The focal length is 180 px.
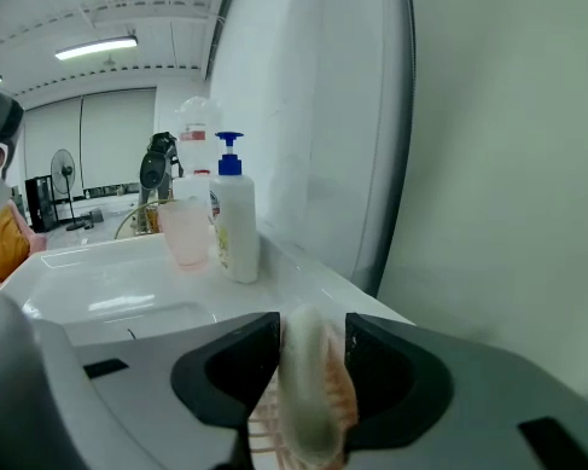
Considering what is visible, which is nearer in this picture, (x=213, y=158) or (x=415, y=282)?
(x=415, y=282)

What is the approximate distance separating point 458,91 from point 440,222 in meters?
0.178

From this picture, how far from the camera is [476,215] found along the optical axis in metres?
0.155

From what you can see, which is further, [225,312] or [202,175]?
[202,175]

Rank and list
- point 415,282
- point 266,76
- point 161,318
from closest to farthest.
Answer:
1. point 161,318
2. point 415,282
3. point 266,76

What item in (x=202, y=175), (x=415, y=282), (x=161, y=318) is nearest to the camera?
(x=161, y=318)

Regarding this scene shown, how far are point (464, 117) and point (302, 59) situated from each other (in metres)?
0.219

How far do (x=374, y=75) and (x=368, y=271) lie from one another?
0.343 m

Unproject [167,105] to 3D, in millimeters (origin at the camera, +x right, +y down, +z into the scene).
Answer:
(-2649, -2542, 2820)

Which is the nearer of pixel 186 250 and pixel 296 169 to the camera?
pixel 296 169

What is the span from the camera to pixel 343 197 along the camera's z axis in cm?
24.6

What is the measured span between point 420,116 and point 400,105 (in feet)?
0.175

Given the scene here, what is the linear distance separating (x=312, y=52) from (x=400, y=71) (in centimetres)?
16.0

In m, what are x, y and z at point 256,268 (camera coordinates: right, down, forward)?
(-0.057, 0.051, 0.273)

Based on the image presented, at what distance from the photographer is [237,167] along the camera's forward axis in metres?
0.232

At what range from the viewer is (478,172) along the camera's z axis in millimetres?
142

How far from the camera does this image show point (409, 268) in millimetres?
250

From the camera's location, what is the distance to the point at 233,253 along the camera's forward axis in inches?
9.80

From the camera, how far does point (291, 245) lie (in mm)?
264

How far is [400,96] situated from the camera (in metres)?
0.214

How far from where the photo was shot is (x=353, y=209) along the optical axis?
0.865ft

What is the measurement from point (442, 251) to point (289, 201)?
228 millimetres

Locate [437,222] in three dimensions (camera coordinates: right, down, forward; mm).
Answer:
(193, -14, 202)
